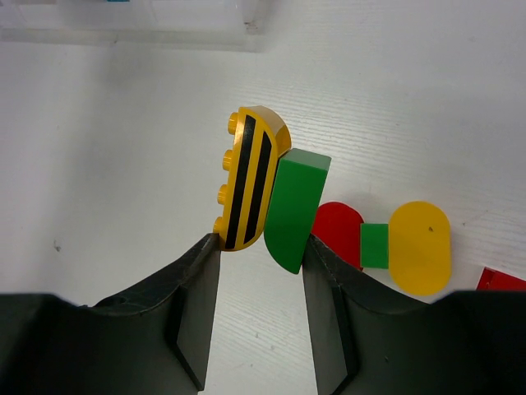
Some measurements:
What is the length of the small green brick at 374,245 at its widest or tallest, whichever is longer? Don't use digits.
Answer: three centimetres
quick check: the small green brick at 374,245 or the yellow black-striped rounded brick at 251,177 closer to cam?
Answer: the yellow black-striped rounded brick
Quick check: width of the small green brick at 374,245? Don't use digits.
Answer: two centimetres
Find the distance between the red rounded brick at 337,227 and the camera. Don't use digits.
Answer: twenty-four centimetres
